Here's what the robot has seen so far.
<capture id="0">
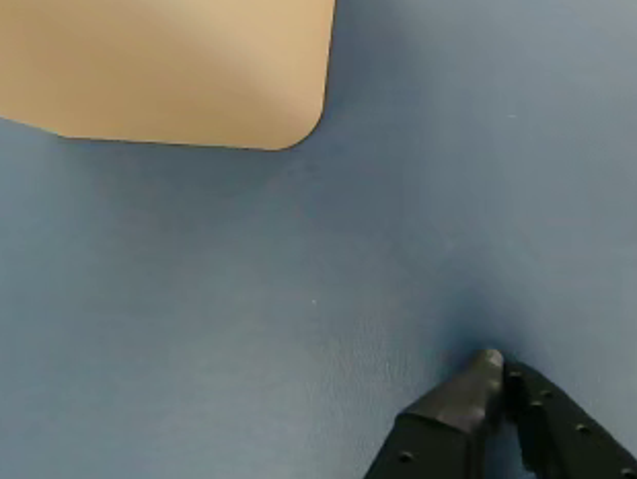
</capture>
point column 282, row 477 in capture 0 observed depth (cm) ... 15
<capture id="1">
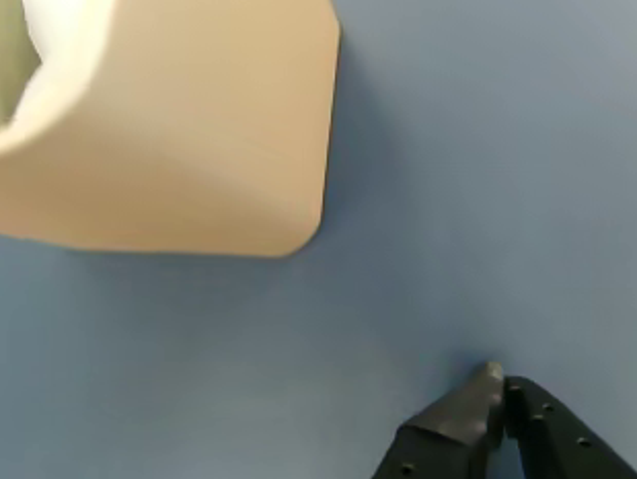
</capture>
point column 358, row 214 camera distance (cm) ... 17
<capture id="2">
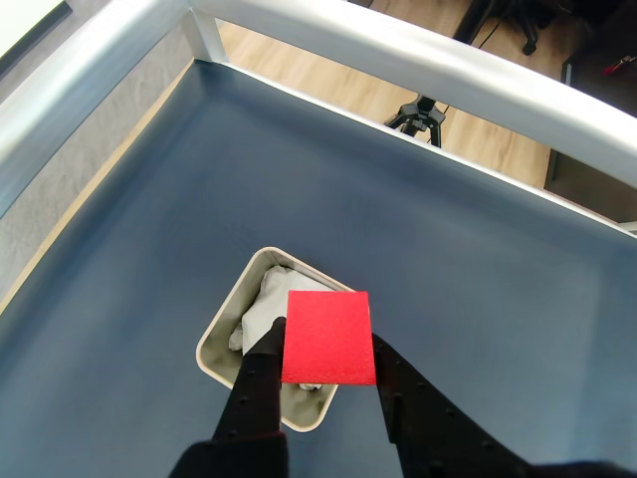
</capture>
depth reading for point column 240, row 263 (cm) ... 31
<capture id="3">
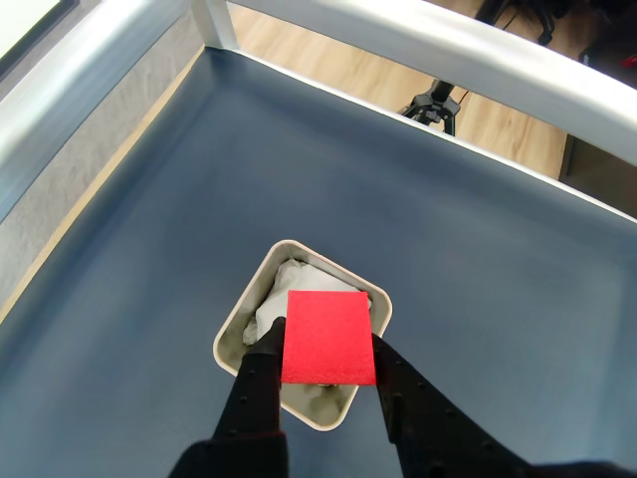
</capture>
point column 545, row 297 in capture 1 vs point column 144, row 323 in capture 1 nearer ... point column 545, row 297 in capture 1
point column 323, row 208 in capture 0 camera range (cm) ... 15
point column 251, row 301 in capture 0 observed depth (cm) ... 15
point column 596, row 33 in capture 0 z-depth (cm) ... 14
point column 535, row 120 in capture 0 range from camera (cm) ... 15
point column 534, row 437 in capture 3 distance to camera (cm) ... 25
